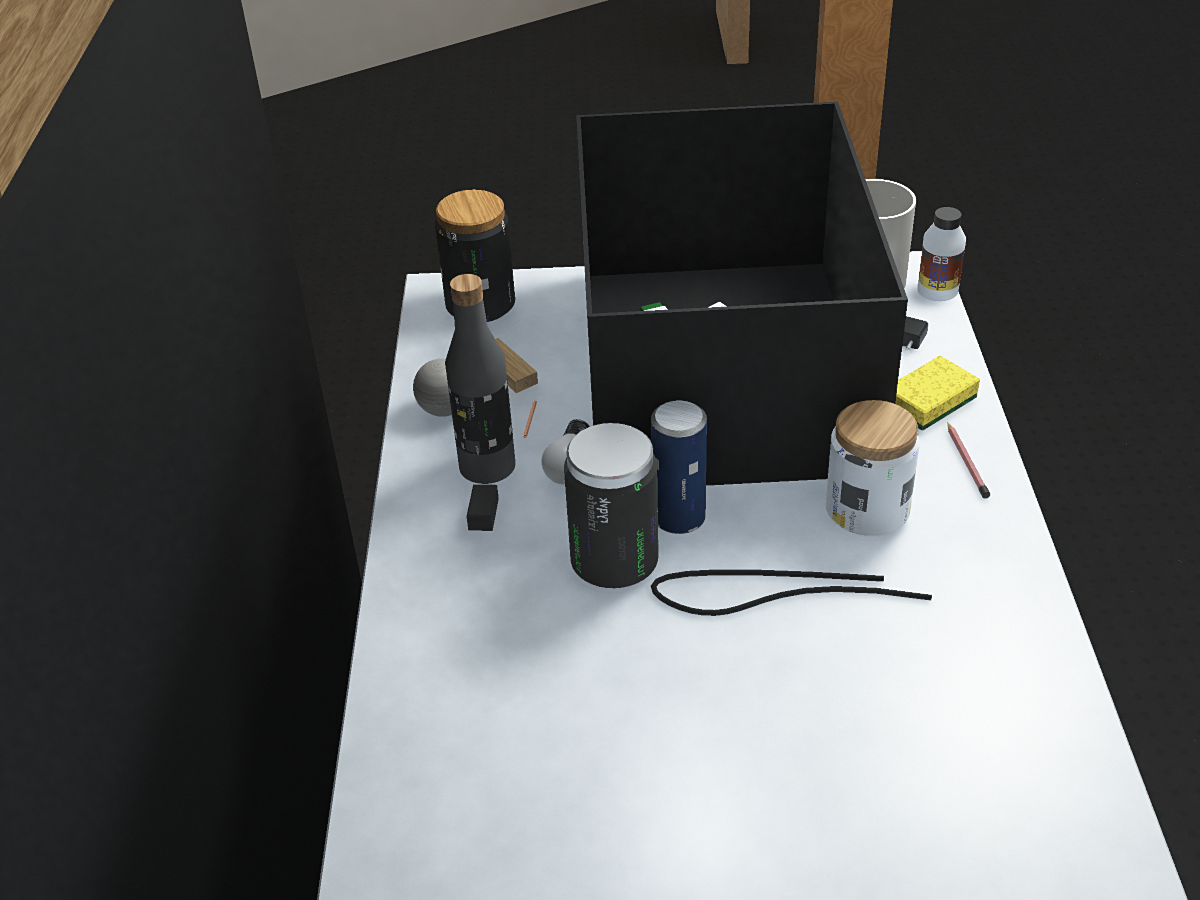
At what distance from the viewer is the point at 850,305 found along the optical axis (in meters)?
1.346

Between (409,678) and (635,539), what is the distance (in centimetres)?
24.2

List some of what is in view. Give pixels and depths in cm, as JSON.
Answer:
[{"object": "can", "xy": [680, 465], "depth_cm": 136.8}, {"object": "jar", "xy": [612, 505], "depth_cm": 130.1}]

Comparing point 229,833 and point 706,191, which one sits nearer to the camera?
point 229,833

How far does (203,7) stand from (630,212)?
1.791 feet

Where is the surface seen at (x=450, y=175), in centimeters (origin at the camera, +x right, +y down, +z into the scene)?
(-38.9, -71.3, 373.9)

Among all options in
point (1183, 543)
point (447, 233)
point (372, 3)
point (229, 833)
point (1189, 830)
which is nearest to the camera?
point (229, 833)

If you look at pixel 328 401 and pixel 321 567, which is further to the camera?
pixel 328 401

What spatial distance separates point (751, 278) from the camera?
5.797 feet

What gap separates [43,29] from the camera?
219.5cm

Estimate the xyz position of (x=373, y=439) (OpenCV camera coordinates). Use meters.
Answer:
(-0.462, -0.021, 2.932)

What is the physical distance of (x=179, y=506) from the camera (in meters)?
1.279

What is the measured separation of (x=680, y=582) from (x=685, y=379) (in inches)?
7.72

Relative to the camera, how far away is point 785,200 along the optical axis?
1.725 meters

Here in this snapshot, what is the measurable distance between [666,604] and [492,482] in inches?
9.88

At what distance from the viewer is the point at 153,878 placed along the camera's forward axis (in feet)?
3.822

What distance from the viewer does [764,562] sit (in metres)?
1.398

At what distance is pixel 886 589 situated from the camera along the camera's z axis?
4.452 feet
